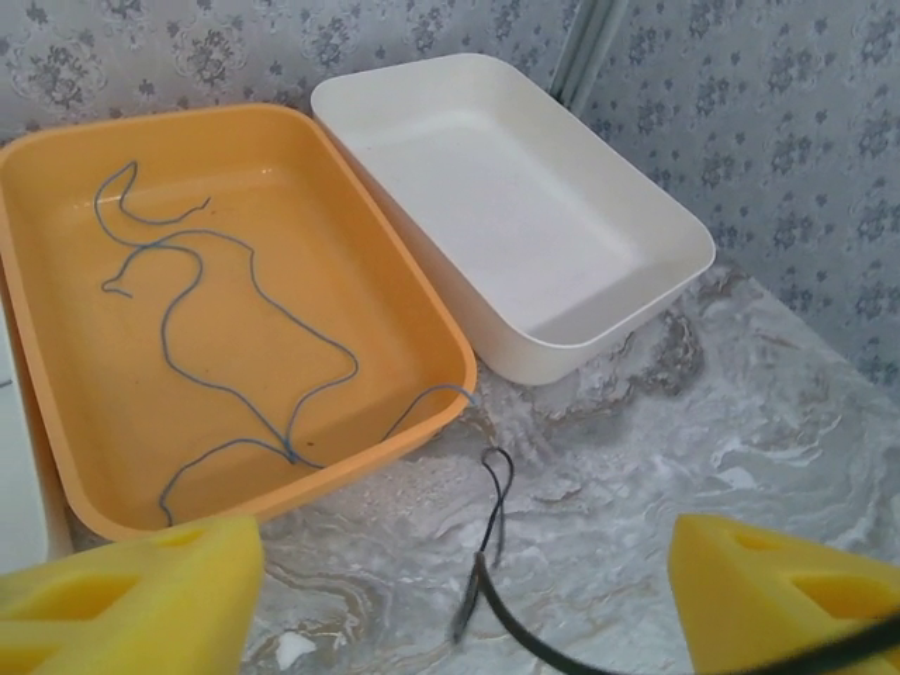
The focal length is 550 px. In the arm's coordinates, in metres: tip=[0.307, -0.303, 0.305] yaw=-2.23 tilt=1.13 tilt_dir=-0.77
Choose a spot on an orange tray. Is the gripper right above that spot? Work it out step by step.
Orange tray: at (422, 303)
Going straight down, the gripper lands: below the picture
Error right in the picture: about 0.016 m
Error up in the picture: about 0.247 m
Picture right, in the arm's axes = (cos(yaw), sin(yaw)) = (cos(-2.23), sin(-2.23)) = (-0.612, -0.790)
Picture up, in the arm's axes = (-sin(yaw), cos(yaw)) = (0.790, -0.612)
Move = error right * picture right + error up * picture up = 0.016 * (-0.612, -0.790) + 0.247 * (0.790, -0.612) = (0.185, -0.164) m
New position = tip + move = (0.307, -0.303) + (0.185, -0.164) = (0.492, -0.467) m
Length of the move = sqrt(0.185^2 + (-0.164)^2) = 0.247 m
Lined up (within 0.02 m)? 0.247 >= 0.02, so no
